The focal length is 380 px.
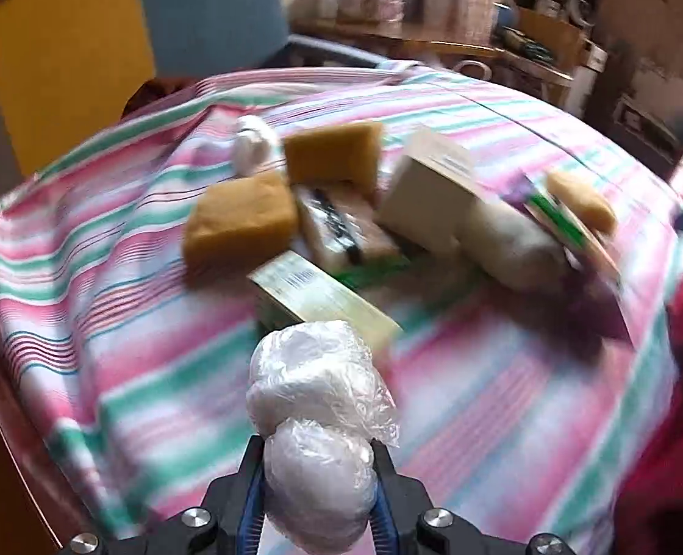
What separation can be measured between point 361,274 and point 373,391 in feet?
0.386

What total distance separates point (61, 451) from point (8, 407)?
0.185 feet

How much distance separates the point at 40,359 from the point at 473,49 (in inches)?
52.04

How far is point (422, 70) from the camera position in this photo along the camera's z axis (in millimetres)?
715

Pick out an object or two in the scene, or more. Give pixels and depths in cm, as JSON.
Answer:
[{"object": "cream cardboard box", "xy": [430, 189], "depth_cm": 22.4}, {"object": "yellow-brown sponge block", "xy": [238, 220], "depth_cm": 22.3}, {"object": "small green cardboard box", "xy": [324, 299], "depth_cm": 17.7}]

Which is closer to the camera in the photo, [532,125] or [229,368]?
[229,368]

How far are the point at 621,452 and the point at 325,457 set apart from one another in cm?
18.9

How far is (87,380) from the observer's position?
0.168 meters

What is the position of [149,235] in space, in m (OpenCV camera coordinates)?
(-0.137, -0.035, 0.247)

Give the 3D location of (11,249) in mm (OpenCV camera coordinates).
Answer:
(-282, -42, 234)

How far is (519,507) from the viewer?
136mm

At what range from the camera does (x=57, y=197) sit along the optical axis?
0.994 ft

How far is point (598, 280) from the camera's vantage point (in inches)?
8.10

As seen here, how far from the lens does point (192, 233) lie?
223 mm

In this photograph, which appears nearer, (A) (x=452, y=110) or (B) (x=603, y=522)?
(B) (x=603, y=522)

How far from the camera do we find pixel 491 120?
1.648 feet

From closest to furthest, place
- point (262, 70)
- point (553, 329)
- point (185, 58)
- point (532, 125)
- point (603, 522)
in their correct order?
point (603, 522) < point (553, 329) < point (262, 70) < point (532, 125) < point (185, 58)

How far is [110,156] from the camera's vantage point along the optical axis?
329 mm
